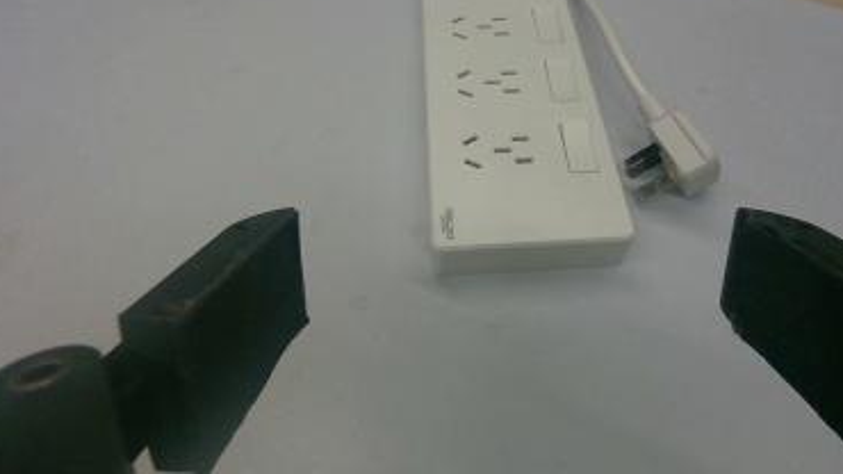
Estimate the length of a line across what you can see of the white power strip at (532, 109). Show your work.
True size ≈ 8.4 cm
Edges: (426, 113), (597, 107)
Size in pixels = sqrt((597 - 426)^2 + (113 - 107)^2) = 171 px
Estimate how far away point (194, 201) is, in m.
0.240
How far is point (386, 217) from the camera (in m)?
0.237
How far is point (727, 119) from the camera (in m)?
0.276
